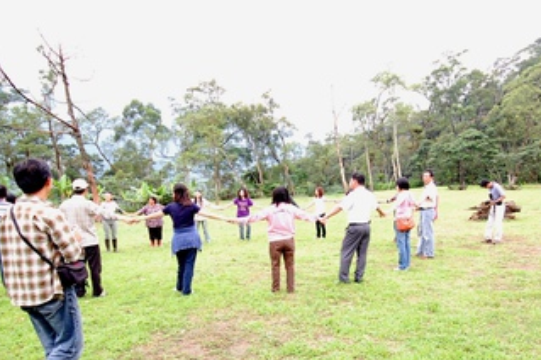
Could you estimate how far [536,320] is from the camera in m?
4.56

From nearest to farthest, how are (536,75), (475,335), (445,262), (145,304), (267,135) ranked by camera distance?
(475,335), (145,304), (445,262), (536,75), (267,135)

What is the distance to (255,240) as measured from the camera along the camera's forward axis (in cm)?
1344

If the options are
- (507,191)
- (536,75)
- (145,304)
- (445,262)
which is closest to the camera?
(145,304)

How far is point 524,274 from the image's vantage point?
6.62 metres

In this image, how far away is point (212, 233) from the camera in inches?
636

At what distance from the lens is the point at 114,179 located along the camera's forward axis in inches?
1323

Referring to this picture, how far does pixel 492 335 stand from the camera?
13.8 ft

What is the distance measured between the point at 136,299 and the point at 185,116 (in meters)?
35.2

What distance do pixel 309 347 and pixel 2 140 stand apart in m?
35.2

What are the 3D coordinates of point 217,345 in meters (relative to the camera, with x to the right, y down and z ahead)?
(-0.64, 2.10, 4.67)

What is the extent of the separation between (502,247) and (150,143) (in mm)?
37242

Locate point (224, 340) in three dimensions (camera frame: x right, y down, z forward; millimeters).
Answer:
(-572, 2097, 4797)

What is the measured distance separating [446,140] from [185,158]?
95.9 feet

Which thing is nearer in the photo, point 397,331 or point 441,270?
point 397,331

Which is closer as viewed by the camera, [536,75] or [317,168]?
[536,75]

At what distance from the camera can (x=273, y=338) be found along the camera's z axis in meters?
4.68

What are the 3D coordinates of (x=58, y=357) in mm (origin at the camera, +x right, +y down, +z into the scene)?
(-1750, 1505, 3233)

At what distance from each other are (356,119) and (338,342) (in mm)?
46004

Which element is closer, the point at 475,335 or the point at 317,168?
the point at 475,335

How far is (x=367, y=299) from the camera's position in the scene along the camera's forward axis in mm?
5816

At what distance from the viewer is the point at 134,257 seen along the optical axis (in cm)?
1134

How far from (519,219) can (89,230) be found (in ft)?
48.0
